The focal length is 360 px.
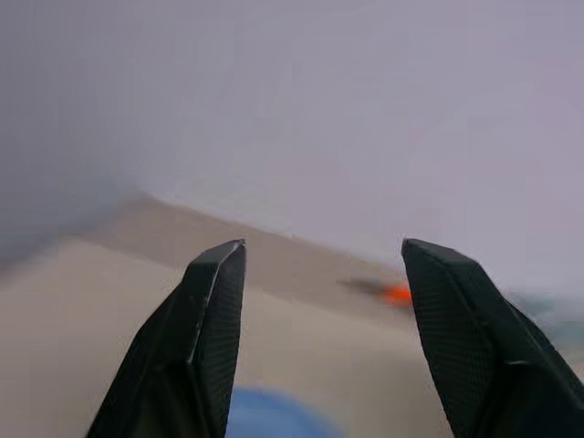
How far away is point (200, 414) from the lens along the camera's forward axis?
62 millimetres

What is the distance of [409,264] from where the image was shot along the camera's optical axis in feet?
0.333

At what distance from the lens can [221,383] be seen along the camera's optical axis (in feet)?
0.232

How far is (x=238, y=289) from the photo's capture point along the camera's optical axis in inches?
3.71

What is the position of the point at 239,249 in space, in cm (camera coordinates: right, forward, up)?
(-1.4, 9.5, -0.8)

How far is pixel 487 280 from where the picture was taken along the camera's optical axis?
7.0 cm

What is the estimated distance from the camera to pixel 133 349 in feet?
0.206

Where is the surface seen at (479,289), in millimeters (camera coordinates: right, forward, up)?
(36, 68, -13)

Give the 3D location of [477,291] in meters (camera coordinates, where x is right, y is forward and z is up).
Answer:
(0.035, 0.068, -0.013)

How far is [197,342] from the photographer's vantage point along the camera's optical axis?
6.0 centimetres

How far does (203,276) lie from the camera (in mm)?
72

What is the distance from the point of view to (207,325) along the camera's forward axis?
0.212 ft
